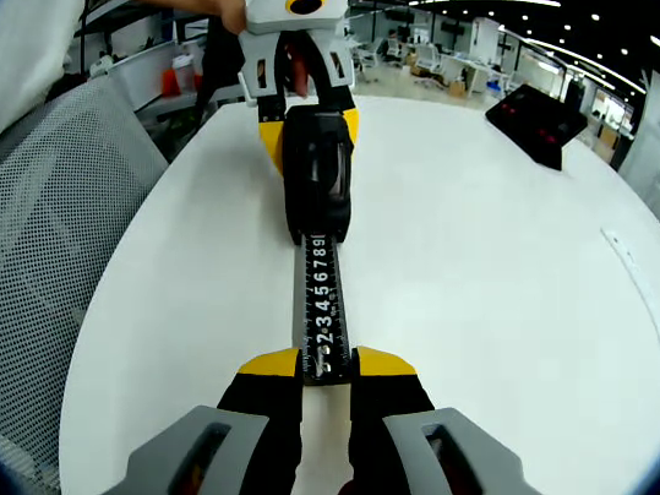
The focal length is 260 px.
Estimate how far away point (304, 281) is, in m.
0.142
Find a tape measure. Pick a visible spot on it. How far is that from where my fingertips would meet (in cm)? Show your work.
Where the fingertips would meet: at (335, 338), depth ≈ 12.5 cm
Tape measure: at (326, 340), depth ≈ 11.6 cm
Ahead = object depth − fingertip depth = 11.6 − 12.5 = -0.9 cm
Right of the fingertips ≈ -0.5 cm
Down from the fingertips ≈ -0.4 cm
Straight-line distance = √(ahead² + right² + down²) = √((-0.9)² + (-0.5)² + (-0.4)²) = 1.1 cm
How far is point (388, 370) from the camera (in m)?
0.083
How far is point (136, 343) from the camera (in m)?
0.118
